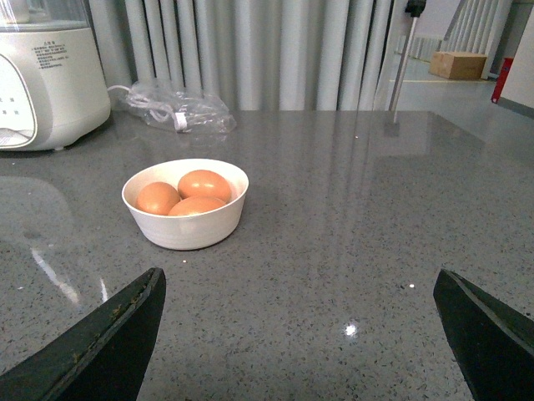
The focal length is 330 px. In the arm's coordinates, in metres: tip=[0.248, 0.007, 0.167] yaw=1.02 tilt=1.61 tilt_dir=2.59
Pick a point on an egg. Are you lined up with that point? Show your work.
Egg: pixel (158, 196)
Spot straight below the gripper: below the image
Gap right in the image ≈ -0.113 m
Gap up in the image ≈ 0.203 m
Image right, in the arm's axes = (cos(yaw), sin(yaw)) = (cos(1.02), sin(1.02)) = (0.523, 0.852)
Image up, in the arm's axes = (-sin(yaw), cos(yaw)) = (-0.852, 0.523)
Move = gap right × image right + gap up × image up = -0.113 × (0.523, 0.852) + 0.203 × (-0.852, 0.523) = (-0.232, 0.010) m
Goal = tip + move = (0.248, 0.007) + (-0.232, 0.010) = (0.016, 0.017) m
Distance to move = √((-0.232)² + 0.010²) = 0.232 m
Lined up (within 0.02 m)? 0.232 ≥ 0.02, so no
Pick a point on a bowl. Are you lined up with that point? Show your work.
Bowl: pixel (182, 233)
Spot straight below the gripper: below the image
Gap right in the image ≈ -0.084 m
Gap up in the image ≈ 0.165 m
Image right, in the arm's axes = (cos(yaw), sin(yaw)) = (cos(1.02), sin(1.02)) = (0.523, 0.852)
Image up, in the arm's axes = (-sin(yaw), cos(yaw)) = (-0.852, 0.523)
Move = gap right × image right + gap up × image up = -0.084 × (0.523, 0.852) + 0.165 × (-0.852, 0.523) = (-0.185, 0.015) m
Goal = tip + move = (0.248, 0.007) + (-0.185, 0.015) = (0.063, 0.022) m
Distance to move = √((-0.185)² + 0.015²) = 0.186 m
Lined up (within 0.02 m)? 0.186 ≥ 0.02, so no
